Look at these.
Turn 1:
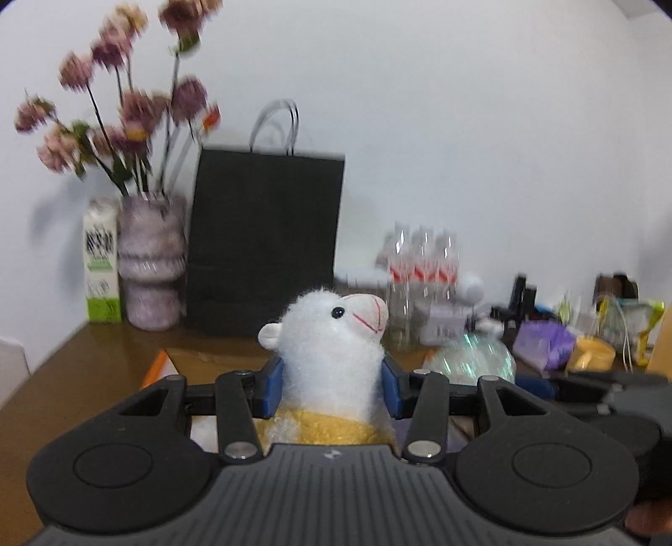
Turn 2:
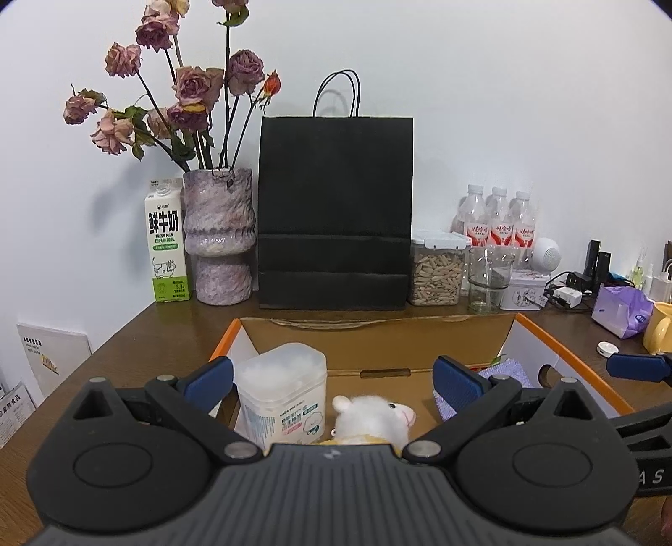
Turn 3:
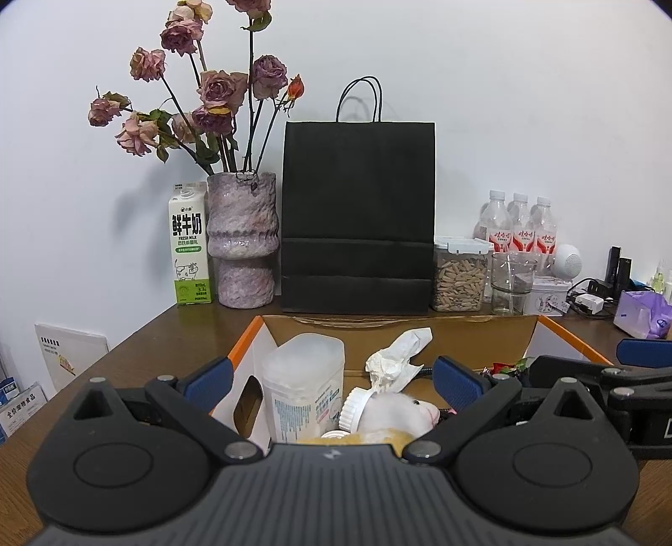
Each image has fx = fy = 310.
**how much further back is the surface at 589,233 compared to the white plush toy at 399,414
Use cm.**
37.8

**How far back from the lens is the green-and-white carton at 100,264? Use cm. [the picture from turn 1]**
46.1

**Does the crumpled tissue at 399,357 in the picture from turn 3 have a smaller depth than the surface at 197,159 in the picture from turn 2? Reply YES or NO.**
YES

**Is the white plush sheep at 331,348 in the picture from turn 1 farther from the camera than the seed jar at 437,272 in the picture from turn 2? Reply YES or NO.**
NO

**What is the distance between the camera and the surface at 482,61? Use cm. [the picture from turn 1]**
60.1

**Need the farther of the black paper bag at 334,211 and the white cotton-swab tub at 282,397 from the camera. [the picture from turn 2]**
black paper bag

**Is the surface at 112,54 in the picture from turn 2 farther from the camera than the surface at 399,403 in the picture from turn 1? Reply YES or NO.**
YES

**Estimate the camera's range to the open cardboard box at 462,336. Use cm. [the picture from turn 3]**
32.3

